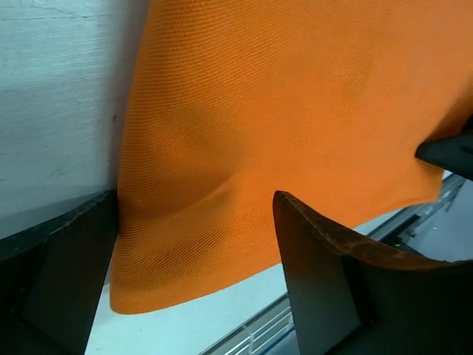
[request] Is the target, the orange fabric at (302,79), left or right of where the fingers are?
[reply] Right.
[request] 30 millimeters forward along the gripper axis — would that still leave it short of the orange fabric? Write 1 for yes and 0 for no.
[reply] 1
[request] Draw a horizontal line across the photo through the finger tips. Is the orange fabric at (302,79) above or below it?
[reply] Above.
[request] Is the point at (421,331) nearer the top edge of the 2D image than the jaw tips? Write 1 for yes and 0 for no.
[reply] 0.
